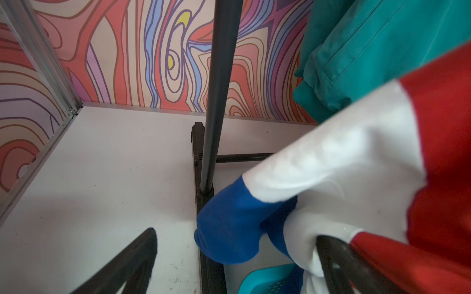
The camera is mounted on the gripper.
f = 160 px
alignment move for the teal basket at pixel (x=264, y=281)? 3 cm to the right and 15 cm down
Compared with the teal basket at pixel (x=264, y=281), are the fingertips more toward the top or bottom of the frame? Top
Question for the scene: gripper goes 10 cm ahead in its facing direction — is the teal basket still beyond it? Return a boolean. False
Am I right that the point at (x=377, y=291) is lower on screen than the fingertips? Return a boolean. True
